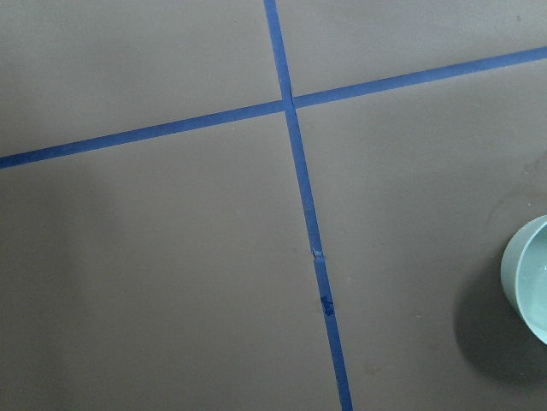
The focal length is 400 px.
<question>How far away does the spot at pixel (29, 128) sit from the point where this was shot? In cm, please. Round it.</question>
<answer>35 cm</answer>
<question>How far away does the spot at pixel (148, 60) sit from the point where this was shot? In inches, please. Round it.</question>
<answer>14 in</answer>
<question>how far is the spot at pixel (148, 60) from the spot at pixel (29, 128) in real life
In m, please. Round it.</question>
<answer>0.12 m</answer>
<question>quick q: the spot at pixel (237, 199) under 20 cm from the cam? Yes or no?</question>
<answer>No</answer>
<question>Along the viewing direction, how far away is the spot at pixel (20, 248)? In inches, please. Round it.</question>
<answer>14 in</answer>
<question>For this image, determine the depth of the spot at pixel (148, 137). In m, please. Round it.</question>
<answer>0.35 m</answer>
